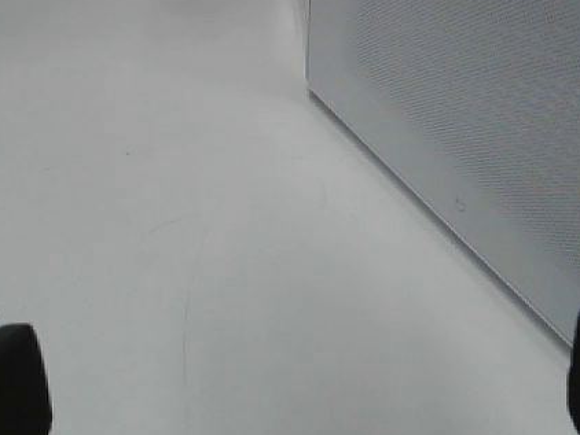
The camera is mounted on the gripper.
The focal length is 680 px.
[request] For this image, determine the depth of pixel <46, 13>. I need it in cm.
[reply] 61.9 cm
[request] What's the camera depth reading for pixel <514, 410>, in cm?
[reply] 37.7 cm
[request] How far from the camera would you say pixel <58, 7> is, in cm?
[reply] 62.4 cm
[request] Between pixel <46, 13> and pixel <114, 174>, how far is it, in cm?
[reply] 21.9 cm
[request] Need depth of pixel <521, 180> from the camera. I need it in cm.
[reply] 36.7 cm
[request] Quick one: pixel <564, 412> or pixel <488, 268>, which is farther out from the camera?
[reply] pixel <488, 268>
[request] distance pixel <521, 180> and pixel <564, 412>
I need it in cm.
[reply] 13.3 cm
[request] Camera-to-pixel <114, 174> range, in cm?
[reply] 49.1 cm
